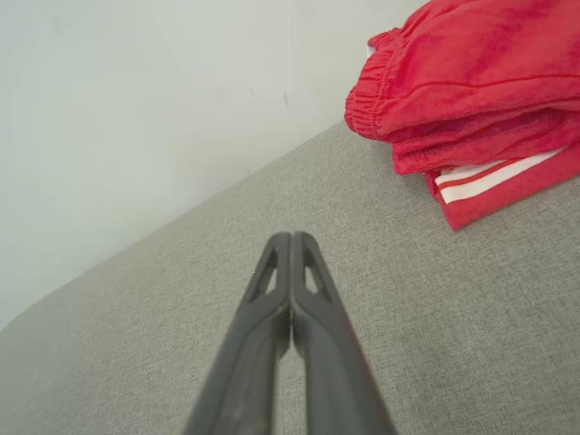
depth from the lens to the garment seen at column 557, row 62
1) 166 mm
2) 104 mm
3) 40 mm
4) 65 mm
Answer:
1
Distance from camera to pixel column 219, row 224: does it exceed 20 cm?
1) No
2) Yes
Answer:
2
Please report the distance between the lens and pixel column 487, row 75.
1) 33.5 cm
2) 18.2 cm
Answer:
2
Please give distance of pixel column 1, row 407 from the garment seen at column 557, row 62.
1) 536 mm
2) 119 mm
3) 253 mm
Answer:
1
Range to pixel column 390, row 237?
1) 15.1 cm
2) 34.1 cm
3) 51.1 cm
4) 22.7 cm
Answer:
4
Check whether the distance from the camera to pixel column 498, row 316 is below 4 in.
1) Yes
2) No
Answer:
2
